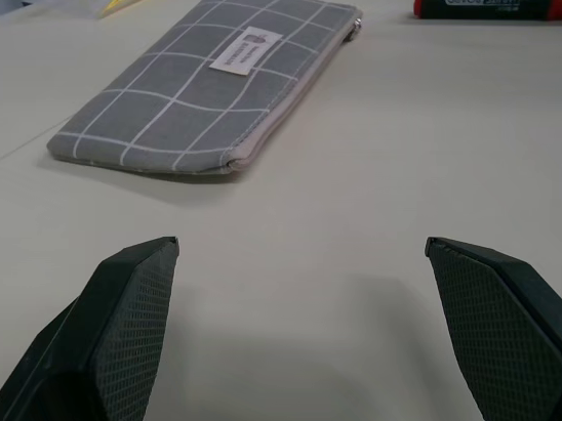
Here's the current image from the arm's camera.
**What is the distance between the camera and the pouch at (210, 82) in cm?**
23.4

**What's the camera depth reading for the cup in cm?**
no cup visible

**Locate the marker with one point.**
(512, 6)

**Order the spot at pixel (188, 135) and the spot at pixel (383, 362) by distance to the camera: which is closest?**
spot at pixel (383, 362)

